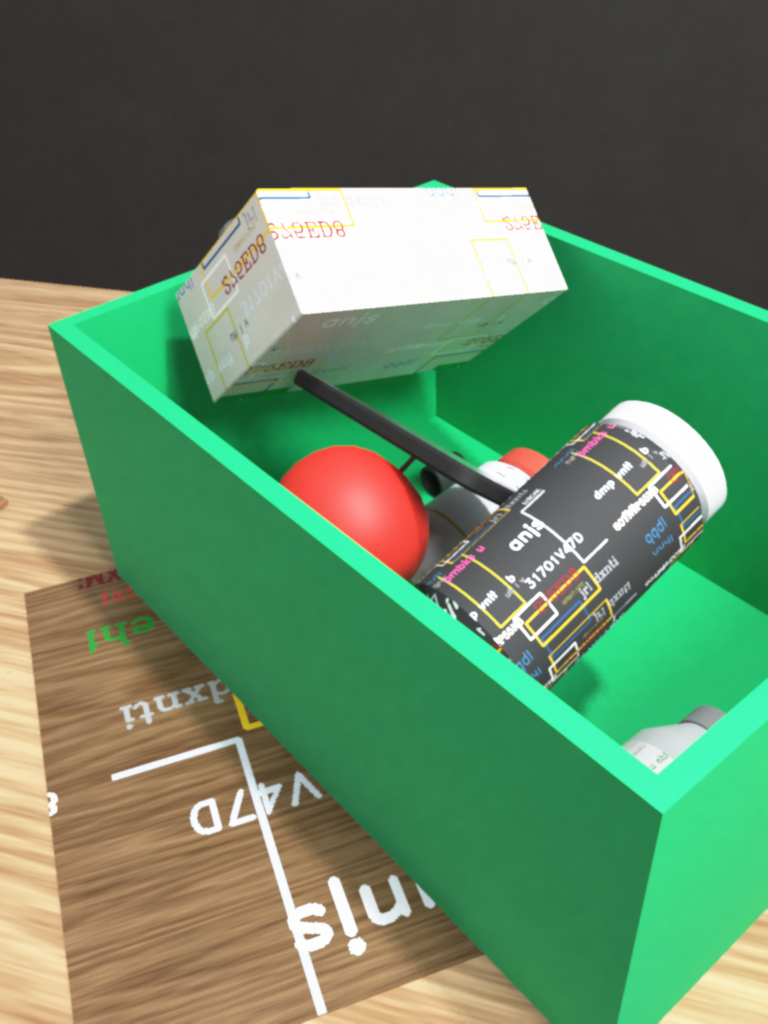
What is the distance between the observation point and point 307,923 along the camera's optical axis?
0.438m

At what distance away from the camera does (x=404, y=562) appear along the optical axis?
0.440 metres

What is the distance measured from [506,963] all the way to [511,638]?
0.470 ft

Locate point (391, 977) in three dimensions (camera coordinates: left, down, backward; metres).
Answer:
(-0.003, 0.191, -0.418)

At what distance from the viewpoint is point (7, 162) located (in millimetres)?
1100

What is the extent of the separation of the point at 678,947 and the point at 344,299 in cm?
29.2

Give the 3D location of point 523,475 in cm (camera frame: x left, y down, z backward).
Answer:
(-7.0, -1.8, -51.2)

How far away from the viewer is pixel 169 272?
112.8cm

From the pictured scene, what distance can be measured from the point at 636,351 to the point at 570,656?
23.2 centimetres

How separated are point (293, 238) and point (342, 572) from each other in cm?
16.6

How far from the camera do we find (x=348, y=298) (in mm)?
456

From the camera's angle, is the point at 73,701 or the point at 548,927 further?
the point at 73,701

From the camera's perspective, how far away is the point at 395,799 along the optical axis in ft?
1.395

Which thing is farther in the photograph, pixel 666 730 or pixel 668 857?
pixel 666 730

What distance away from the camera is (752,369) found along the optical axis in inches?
19.62

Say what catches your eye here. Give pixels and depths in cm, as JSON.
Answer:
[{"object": "phone", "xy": [407, 440], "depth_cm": 43.3}]

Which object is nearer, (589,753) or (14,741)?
(589,753)

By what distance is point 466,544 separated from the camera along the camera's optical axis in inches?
15.44
